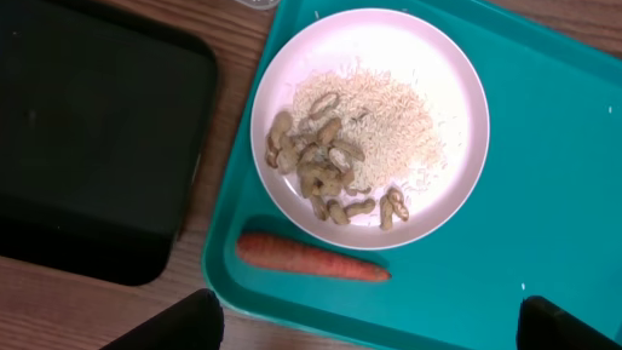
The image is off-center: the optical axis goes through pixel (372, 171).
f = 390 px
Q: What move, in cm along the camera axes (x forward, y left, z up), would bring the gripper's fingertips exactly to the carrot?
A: (20.9, 7.8, -2.8)
